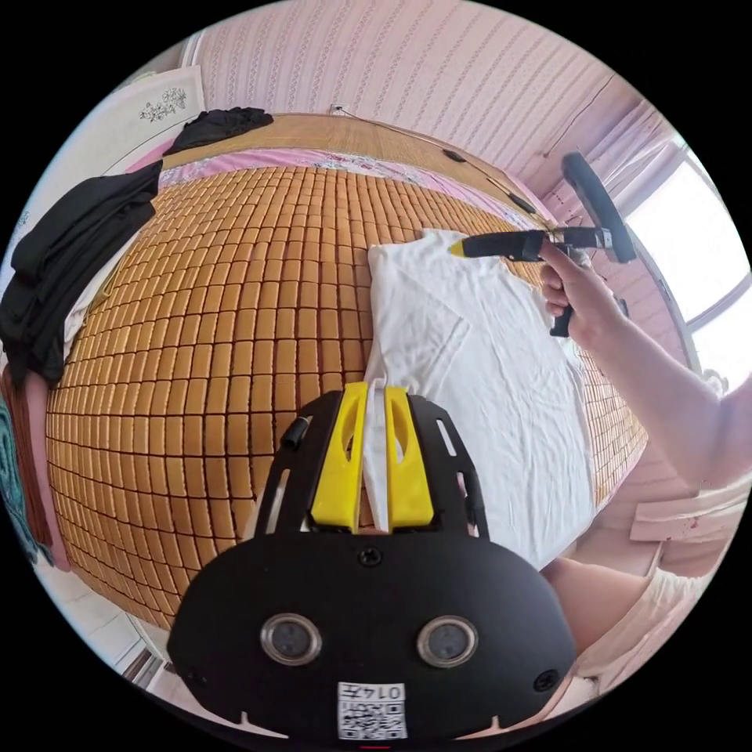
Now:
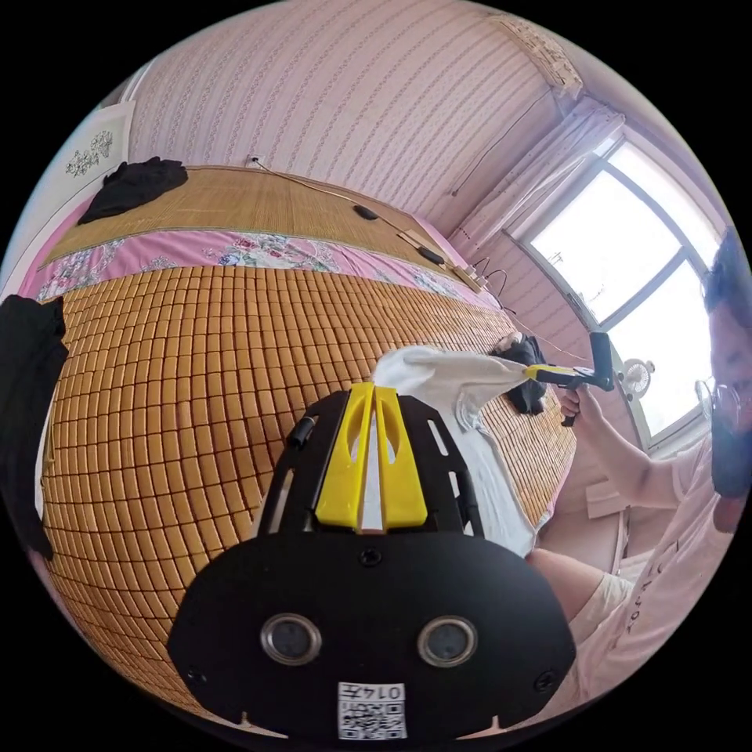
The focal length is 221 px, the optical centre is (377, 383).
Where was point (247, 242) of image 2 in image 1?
[338, 157]
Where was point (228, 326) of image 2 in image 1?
[318, 201]
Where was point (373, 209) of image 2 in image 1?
[462, 155]
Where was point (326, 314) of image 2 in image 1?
[414, 211]
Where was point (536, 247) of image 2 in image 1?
[630, 226]
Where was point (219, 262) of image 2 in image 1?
[312, 166]
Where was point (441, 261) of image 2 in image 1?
[532, 211]
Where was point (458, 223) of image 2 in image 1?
[551, 187]
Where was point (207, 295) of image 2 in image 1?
[300, 183]
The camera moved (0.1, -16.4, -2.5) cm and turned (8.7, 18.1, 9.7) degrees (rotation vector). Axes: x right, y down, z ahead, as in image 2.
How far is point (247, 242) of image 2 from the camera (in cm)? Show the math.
Match in image 1: (338, 157)
Lens distortion: too large to triangulate
Depth ≈ 48.3 cm
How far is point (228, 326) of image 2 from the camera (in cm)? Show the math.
Match in image 1: (318, 201)
Lens distortion: too large to triangulate
Depth ≈ 34.6 cm
